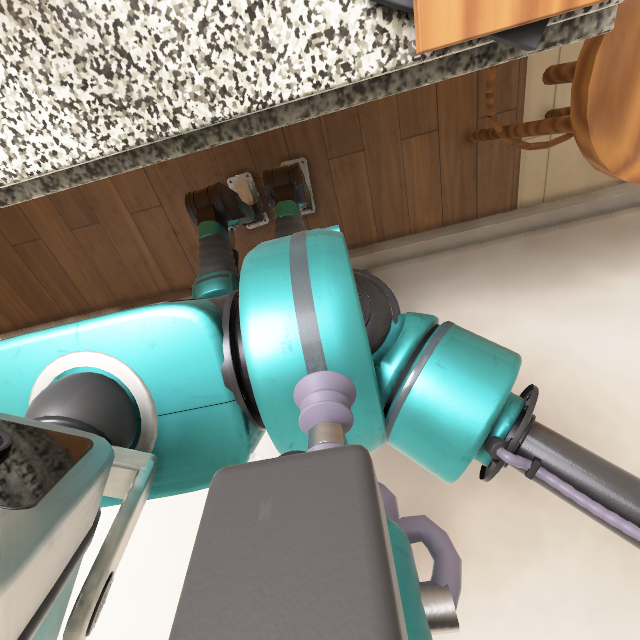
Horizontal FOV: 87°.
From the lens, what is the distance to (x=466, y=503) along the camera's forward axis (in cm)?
52.6

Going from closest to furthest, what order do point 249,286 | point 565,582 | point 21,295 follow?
point 249,286, point 565,582, point 21,295

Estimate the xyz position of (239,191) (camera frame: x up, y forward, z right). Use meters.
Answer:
(0.468, 1.213, -0.293)

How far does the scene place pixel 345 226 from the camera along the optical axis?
1.320 metres

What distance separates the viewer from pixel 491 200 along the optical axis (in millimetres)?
1277

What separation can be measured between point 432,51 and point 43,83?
368 mm

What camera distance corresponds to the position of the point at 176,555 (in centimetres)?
56.9

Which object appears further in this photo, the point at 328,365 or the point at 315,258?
the point at 315,258

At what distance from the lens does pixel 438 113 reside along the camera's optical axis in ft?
3.679

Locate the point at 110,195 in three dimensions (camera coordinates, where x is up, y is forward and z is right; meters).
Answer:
(0.464, 1.240, -0.780)

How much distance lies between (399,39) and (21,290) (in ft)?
5.840

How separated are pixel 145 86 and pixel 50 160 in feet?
0.438

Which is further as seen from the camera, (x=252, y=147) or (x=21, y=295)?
(x=21, y=295)

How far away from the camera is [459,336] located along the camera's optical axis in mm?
221

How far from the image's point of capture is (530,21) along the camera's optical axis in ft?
0.914

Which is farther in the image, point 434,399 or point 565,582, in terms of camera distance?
point 565,582

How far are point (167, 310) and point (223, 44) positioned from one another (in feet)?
0.835

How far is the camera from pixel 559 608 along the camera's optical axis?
15.93 inches

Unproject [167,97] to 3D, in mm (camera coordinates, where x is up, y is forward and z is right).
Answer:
(216, 324, -148)

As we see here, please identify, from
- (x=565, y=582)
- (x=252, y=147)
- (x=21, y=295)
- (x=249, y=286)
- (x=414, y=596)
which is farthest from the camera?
(x=21, y=295)

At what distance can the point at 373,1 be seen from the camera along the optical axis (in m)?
0.288

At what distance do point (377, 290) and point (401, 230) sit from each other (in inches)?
46.13

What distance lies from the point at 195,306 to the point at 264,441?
56.3 centimetres
